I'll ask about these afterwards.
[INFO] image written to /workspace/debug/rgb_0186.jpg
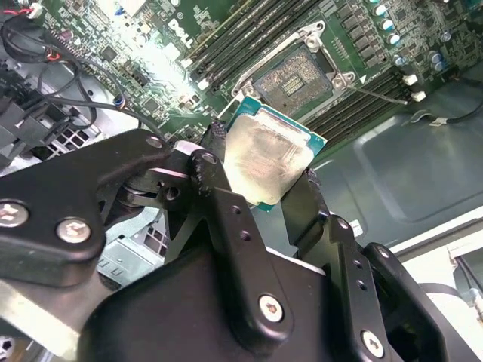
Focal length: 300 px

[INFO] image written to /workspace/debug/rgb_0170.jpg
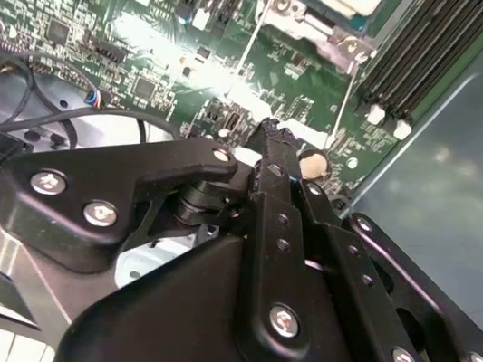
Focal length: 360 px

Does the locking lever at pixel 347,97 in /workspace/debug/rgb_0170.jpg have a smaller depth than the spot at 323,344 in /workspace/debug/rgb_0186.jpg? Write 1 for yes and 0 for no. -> 0
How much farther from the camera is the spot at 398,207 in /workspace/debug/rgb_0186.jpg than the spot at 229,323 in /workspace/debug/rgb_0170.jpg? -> 17 centimeters
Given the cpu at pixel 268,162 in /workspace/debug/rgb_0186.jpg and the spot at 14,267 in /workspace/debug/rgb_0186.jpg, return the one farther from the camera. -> The cpu at pixel 268,162 in /workspace/debug/rgb_0186.jpg
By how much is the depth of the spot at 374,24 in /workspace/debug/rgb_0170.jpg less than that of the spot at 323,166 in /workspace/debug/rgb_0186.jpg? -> 13 centimeters
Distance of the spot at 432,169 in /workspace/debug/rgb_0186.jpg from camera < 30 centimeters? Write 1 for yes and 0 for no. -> 1
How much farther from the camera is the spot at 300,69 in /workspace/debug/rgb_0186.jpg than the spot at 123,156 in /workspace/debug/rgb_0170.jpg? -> 19 centimeters
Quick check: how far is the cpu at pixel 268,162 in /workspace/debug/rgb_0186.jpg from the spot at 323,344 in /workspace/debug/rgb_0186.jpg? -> 9 centimeters
